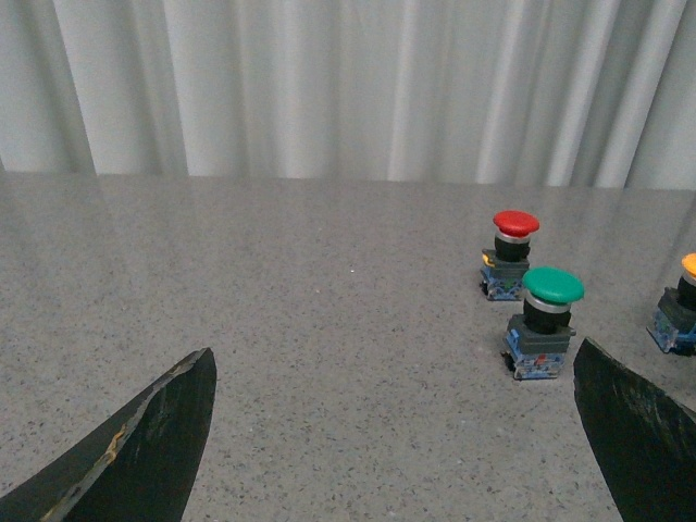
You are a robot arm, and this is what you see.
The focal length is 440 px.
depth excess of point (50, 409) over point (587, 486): 39 millimeters
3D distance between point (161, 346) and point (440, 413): 211 millimeters
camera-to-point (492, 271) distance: 384 millimeters
